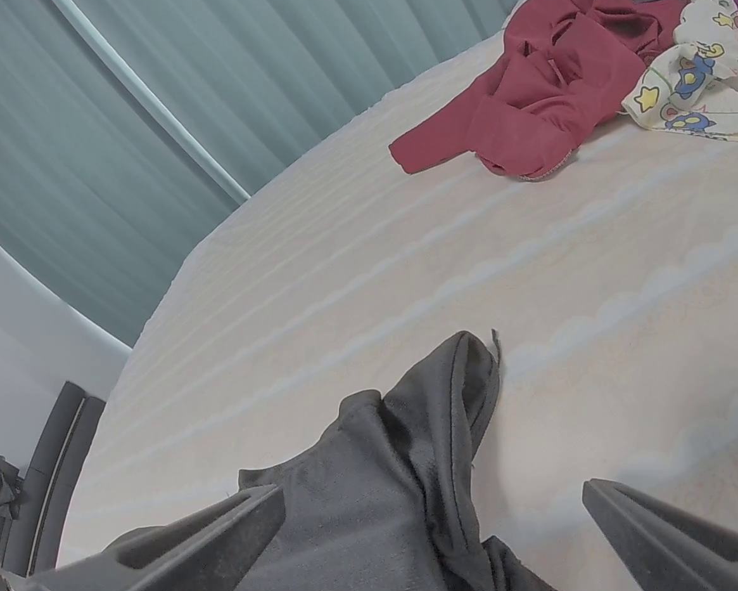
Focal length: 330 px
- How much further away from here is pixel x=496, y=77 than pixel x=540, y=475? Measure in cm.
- About 17.7 centimetres
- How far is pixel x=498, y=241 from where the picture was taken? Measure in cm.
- About 22.6 centimetres
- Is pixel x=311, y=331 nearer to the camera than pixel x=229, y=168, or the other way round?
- Pixel x=311, y=331
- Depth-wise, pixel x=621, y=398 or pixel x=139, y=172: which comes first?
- Pixel x=621, y=398
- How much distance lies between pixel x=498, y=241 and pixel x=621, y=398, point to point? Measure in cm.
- About 14.2 centimetres
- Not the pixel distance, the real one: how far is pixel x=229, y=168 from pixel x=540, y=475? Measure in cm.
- About 169.4 centimetres
